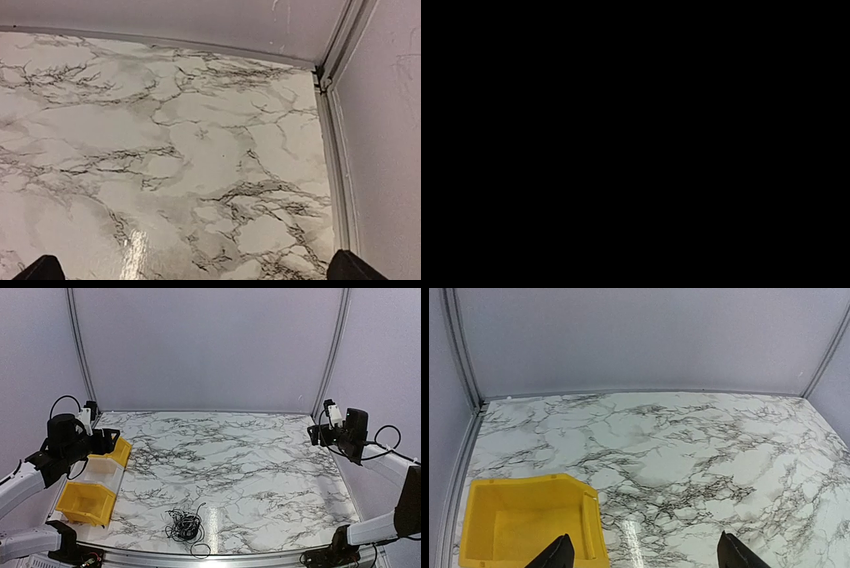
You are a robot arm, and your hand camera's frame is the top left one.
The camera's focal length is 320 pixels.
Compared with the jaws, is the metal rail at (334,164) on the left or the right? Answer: right
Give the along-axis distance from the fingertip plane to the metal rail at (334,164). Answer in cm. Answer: 23.6 cm
